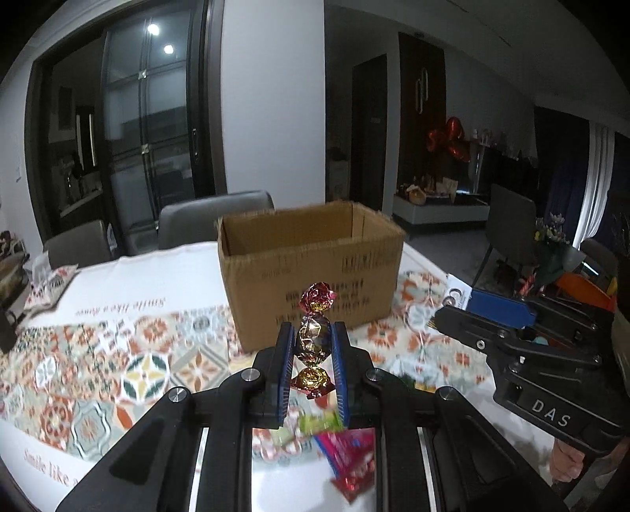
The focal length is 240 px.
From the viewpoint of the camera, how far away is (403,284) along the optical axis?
0.46m

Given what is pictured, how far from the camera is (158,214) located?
51.86 inches

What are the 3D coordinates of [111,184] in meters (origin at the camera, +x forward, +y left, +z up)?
(1.086, 1.291, 0.538)

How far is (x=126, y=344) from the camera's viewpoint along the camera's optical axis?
0.31 metres

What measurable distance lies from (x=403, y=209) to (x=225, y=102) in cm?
195.8

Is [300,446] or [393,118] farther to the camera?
[393,118]

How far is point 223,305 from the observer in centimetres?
41.1

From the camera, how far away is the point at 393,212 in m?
2.56

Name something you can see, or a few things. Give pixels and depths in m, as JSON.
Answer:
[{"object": "foil-wrapped candy", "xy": [314, 341], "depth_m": 0.119}]

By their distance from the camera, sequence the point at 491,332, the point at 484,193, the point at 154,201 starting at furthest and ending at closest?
1. the point at 484,193
2. the point at 154,201
3. the point at 491,332

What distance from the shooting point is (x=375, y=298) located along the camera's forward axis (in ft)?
1.11

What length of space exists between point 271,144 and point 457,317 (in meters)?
1.36

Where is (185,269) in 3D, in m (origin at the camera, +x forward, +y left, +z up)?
(0.515, 0.298, -0.005)

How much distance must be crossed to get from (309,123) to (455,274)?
1625 mm

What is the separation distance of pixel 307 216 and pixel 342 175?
3.36 m

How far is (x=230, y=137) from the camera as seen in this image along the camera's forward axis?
1.14 meters

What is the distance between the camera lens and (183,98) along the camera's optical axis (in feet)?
3.32

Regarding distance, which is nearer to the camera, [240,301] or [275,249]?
[240,301]
